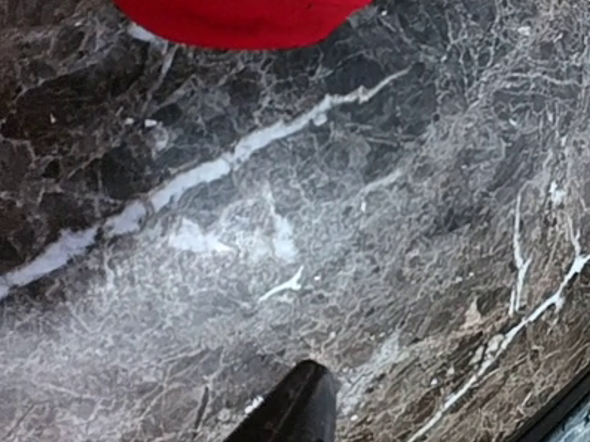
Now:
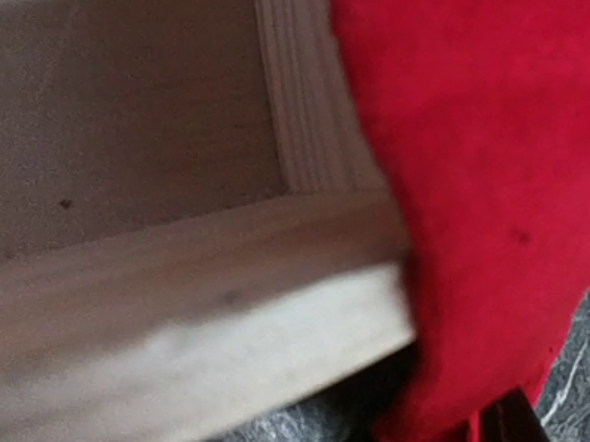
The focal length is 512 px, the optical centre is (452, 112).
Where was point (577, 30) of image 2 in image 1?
out of view
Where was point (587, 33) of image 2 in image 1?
out of view
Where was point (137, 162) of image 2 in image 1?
out of view
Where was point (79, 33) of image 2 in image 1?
out of view
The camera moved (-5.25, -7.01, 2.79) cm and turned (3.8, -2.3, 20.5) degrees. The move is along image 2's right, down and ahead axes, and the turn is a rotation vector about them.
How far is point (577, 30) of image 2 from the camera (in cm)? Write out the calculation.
Same point in image 1: out of view, so can't triangulate
Depth by eye ≈ 6.7 cm
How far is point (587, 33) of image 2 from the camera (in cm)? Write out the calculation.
Same point in image 1: out of view, so can't triangulate
Depth by eye ≈ 6.7 cm
